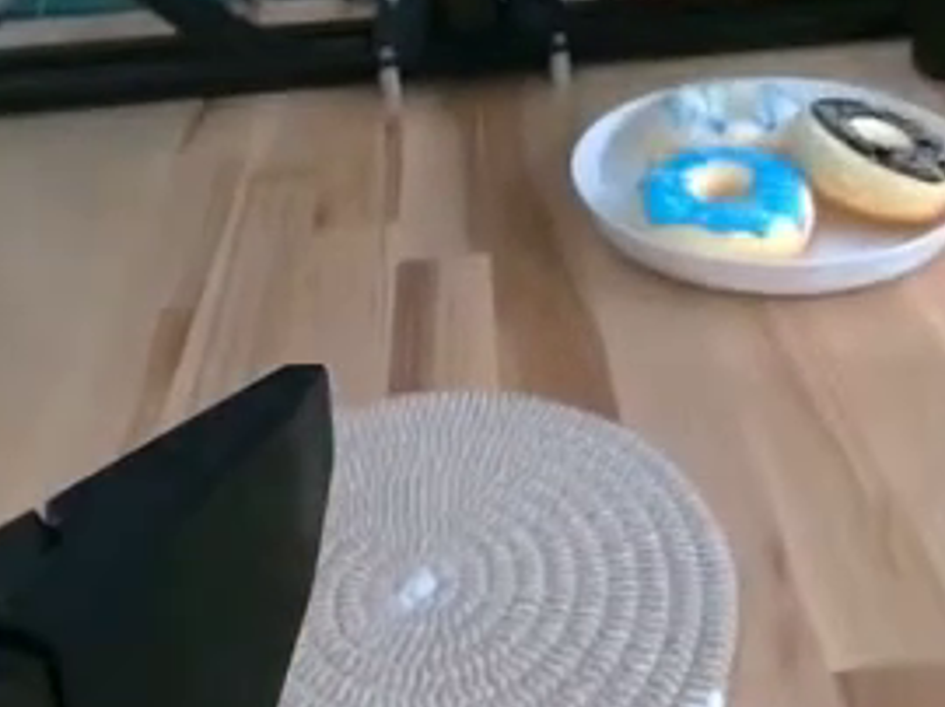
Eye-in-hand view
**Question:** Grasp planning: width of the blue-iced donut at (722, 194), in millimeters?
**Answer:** approximately 73 millimeters

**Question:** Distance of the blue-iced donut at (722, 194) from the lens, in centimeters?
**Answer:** approximately 50.8 centimeters

